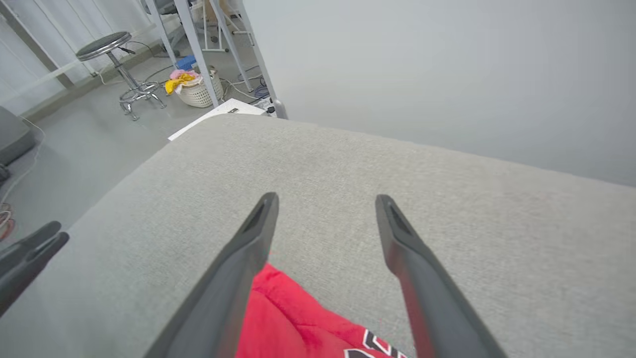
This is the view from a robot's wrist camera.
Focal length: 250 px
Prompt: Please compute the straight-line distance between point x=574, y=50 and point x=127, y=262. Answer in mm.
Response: approx 758 mm

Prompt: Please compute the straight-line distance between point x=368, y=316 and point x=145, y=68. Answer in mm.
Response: approx 2898 mm

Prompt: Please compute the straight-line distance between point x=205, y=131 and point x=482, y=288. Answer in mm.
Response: approx 579 mm

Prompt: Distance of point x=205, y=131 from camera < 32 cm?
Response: no

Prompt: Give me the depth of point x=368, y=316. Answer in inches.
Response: Around 9 in.

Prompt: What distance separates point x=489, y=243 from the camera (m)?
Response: 0.26 m or so.

